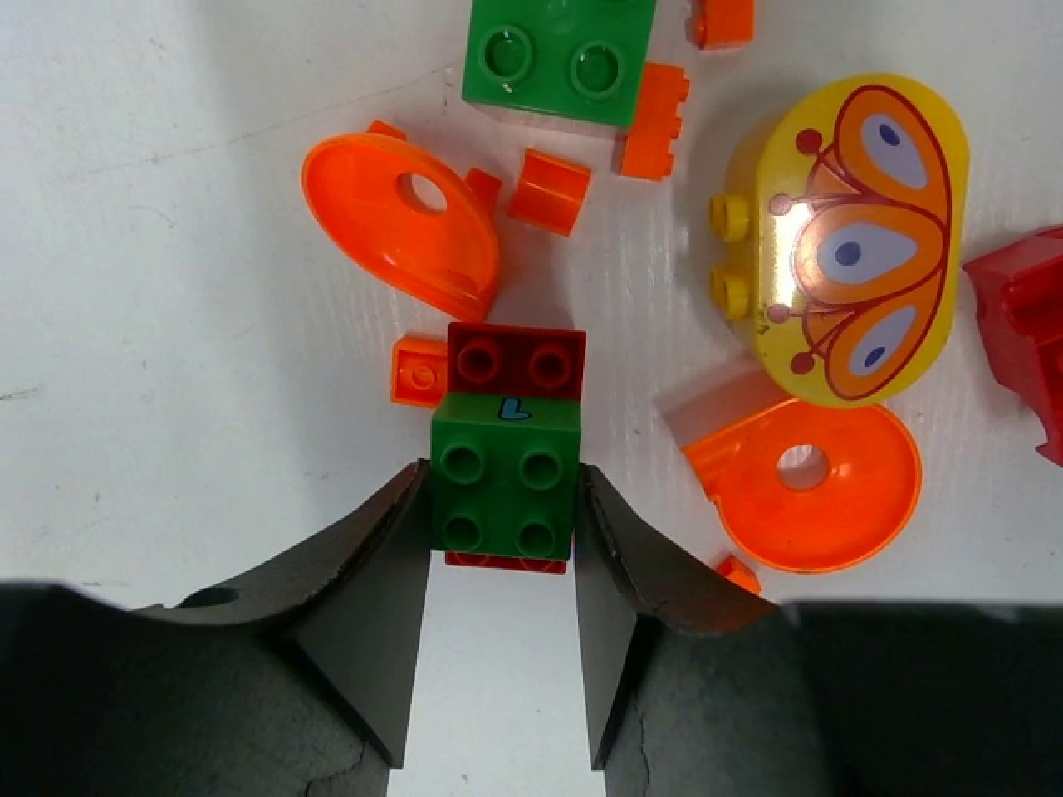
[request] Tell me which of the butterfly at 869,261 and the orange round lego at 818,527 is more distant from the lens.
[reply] The orange round lego.
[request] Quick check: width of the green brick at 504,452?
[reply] 1.2 inches.
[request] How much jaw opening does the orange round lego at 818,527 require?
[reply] 1.9 inches.
